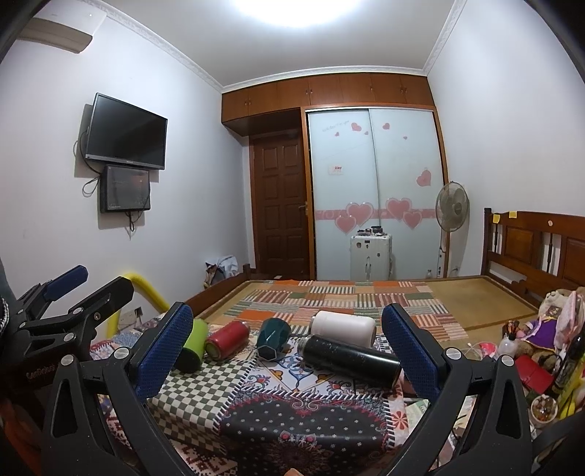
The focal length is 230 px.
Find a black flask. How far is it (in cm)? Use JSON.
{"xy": [351, 361], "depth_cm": 34.5}
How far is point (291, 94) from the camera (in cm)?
218.2
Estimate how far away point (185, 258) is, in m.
1.886
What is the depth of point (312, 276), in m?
2.426
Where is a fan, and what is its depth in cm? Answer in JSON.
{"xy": [452, 212], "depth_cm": 149.9}
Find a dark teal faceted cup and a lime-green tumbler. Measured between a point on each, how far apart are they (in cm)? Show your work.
Dark teal faceted cup: pixel (272, 339), depth ≈ 44.1 cm
Lime-green tumbler: pixel (193, 344), depth ≈ 40.4 cm
Offset across the image ≈ 16.4 cm
Depth offset = 44.1 - 40.4 = 3.7 cm
Distance = sqrt(offset across the image^2 + depth offset^2) = sqrt(16.4^2 + 3.7^2) = 16.8 cm
